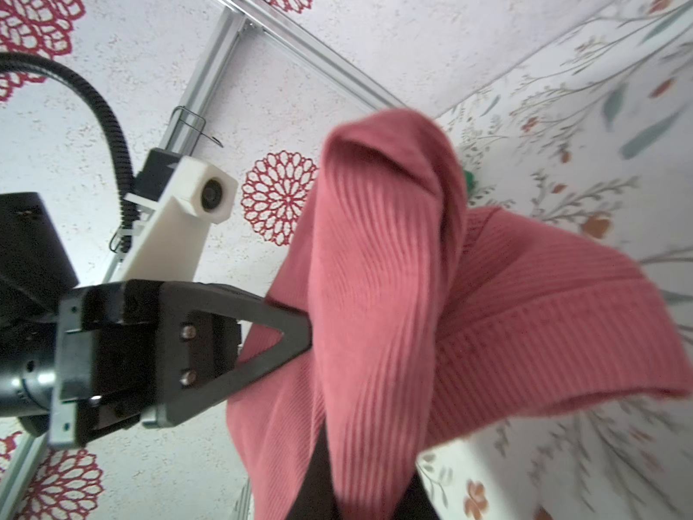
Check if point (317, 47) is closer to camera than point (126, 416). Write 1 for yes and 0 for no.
0
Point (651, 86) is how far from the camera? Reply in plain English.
About 15.0cm from the camera.
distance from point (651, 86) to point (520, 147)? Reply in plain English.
8.8cm or so.
